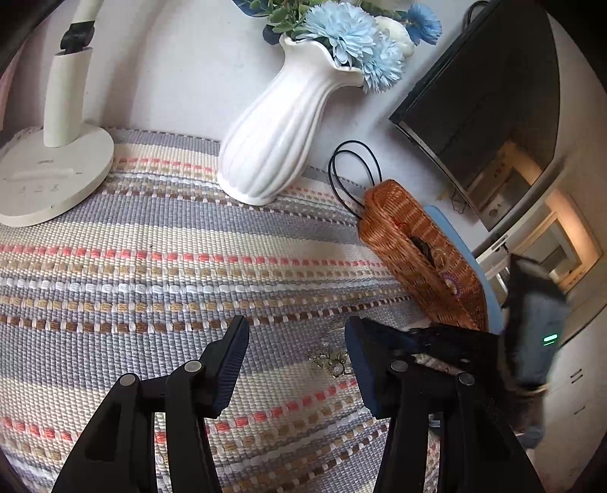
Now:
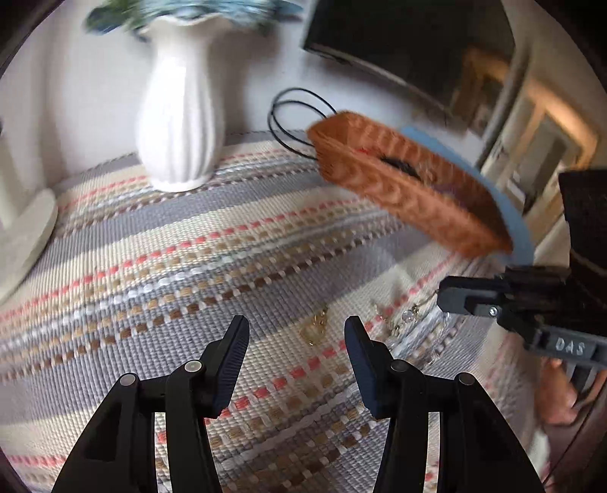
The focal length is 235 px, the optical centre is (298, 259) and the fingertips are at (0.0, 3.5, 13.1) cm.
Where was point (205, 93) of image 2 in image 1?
[312, 126]
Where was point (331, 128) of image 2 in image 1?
[381, 195]
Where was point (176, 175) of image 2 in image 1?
[252, 187]
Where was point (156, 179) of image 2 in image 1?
[227, 180]
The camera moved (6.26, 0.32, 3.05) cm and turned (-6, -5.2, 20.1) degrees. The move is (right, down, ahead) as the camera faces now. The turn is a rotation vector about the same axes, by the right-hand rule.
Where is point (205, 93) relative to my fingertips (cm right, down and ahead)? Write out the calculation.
Match in image 1: (312, 126)
Lens distortion: too large to triangulate
Estimated depth ≈ 15.1 cm
Right of the camera ≈ -7.9 cm
Down from the camera ≈ -14.2 cm
Offset = (right, down, depth) - fingertips = (-7.9, -14.2, 15.1) - (0.0, 3.5, 13.1) = (-7.9, -17.7, 2.0) cm
Is that point where the fingertips would close? no
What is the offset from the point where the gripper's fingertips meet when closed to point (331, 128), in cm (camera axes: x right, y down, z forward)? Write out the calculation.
Match in image 1: (381, 195)
Lens distortion: large, but it mostly cancels out here
With the camera's turn undone = (381, 195) rotated by (6, 5.2, -20.1) degrees = (375, 135)
Parallax in x = 375 - 331 = 44 px
Pixels from centre = 375 - 298 = 77 px
Depth = (focal length · move right - pixels from centre · move ahead) / parallax = (235 · 6.26 - 77 · 3.05) / 44 = (1471.1 - 234.85) / 44 = 1236.25 / 44 = 28.1 cm
Right of the camera ≈ 4.4 cm
Down from the camera ≈ -17.7 cm
Offset = (right, down, depth) - fingertips = (4.4, -17.7, 28.1) - (0.0, 3.5, 13.1) = (4.4, -21.2, 15.0) cm
Is that point where the fingertips would close? no
